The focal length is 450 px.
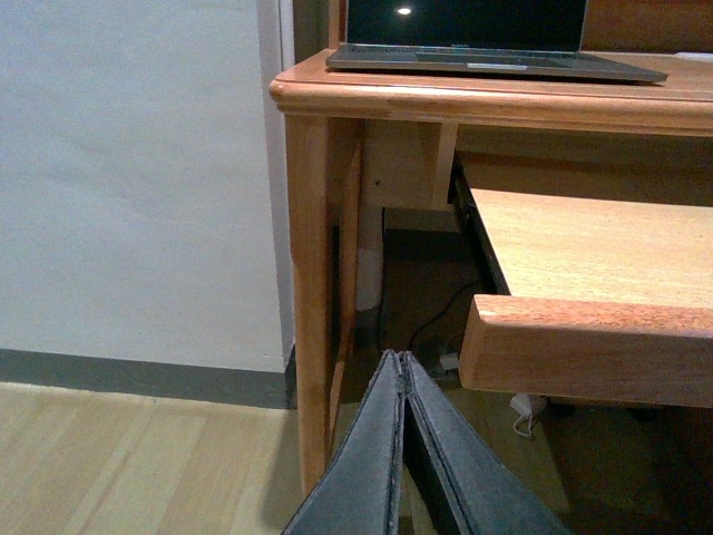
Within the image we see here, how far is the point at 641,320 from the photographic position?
8.01 inches

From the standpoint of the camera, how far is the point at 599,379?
216 millimetres

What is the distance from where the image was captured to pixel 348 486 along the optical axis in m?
0.062

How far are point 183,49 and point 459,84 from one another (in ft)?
1.443

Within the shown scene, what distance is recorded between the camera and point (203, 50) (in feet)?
2.004

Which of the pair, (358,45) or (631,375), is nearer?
(631,375)

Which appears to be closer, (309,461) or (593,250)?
(593,250)

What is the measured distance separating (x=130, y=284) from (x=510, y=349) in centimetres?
80.7

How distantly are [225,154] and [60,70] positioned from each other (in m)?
0.256

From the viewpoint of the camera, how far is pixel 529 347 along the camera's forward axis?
210 millimetres

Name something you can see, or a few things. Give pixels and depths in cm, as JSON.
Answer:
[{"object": "pull-out shelf", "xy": [592, 333], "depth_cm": 20.3}, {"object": "desk leg", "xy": [316, 280], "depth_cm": 45.2}]

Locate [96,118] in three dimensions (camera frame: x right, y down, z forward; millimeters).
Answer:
(-396, -237, 672)

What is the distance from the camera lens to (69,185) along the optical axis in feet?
2.418

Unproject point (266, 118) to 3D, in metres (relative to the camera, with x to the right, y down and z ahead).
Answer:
(-0.132, -0.230, 0.657)

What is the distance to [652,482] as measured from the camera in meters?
0.863

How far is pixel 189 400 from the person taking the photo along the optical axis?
1.011 metres

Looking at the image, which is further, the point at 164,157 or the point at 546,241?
the point at 164,157

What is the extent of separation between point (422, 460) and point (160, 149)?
2.391ft
